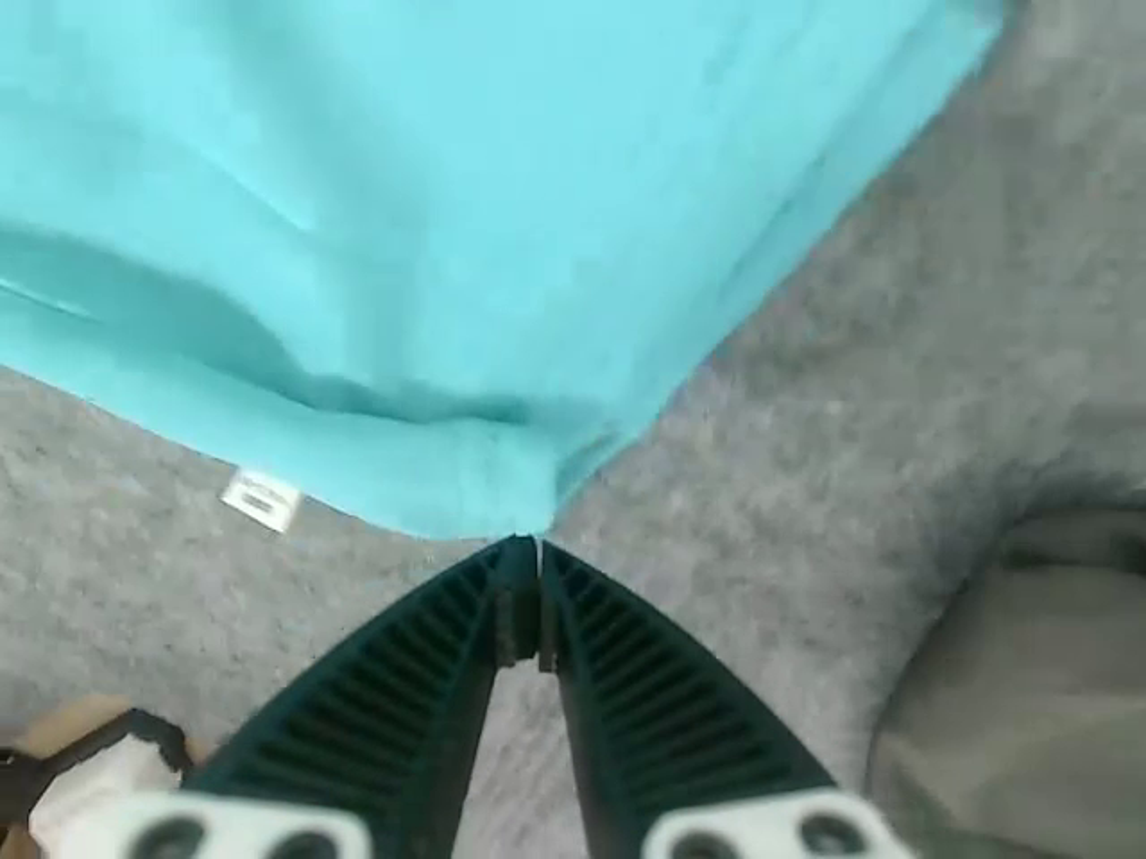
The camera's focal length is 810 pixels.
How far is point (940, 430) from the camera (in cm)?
15.3
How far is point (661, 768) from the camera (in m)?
0.086
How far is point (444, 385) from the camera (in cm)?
16.3
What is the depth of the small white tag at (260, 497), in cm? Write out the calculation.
Actual size ≈ 1.7 cm
Edges: (229, 482), (295, 515)
Size in the image = sqrt((295 - 229)^2 + (515 - 482)^2) = 74 px
Distance from the camera = focal length * actual size / size in the image = 810 * 1.7 / 74 = 18.6 cm
